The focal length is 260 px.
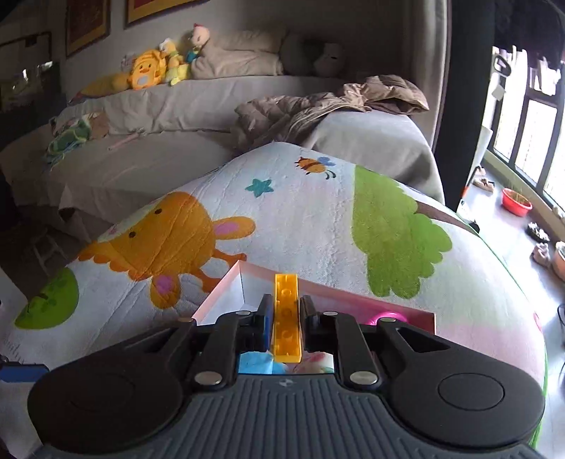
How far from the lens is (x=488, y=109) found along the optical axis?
2435 millimetres

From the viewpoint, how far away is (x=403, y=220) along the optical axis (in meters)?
0.361

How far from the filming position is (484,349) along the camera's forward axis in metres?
0.216

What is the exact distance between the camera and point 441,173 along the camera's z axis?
3.104ft

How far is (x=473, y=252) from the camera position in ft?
1.040

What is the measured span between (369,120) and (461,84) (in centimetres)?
59.0

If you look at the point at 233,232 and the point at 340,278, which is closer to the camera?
the point at 340,278

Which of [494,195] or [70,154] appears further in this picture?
[494,195]

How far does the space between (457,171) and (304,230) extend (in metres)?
0.947

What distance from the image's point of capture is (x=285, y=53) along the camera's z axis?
1.002 metres

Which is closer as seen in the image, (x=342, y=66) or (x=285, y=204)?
(x=285, y=204)

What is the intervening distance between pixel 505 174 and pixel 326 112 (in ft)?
9.338

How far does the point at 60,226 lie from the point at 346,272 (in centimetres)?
143.8

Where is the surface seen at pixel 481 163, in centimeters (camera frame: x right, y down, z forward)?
(244.8, -92.9, 254.1)

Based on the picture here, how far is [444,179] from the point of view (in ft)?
3.162

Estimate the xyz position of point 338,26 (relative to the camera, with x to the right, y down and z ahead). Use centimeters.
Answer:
(24.9, -99.8, 93.4)

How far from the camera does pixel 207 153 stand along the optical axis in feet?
2.896

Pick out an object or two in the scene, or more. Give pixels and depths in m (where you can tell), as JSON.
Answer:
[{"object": "red bowl", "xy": [514, 204]}, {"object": "yellow building block", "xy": [287, 318]}, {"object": "brown jacket", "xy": [318, 106], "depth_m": 0.586}, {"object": "grey sofa", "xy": [170, 106], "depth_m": 1.194}]
